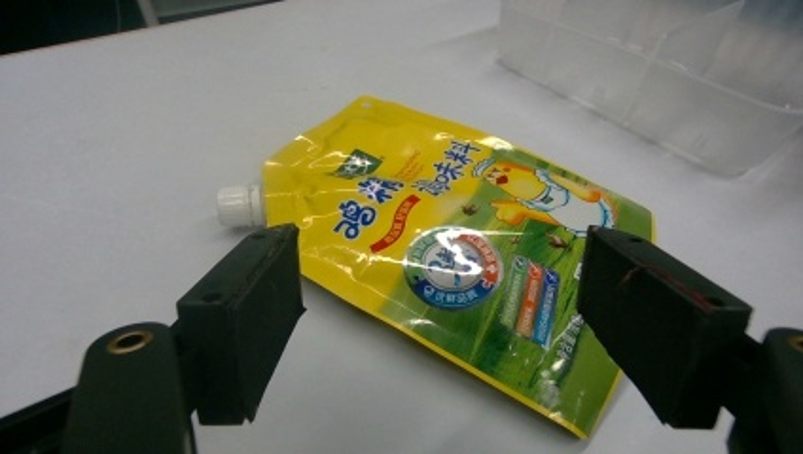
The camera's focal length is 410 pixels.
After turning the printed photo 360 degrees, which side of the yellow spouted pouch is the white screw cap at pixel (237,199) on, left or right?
left
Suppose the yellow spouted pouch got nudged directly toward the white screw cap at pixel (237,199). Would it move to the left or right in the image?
left
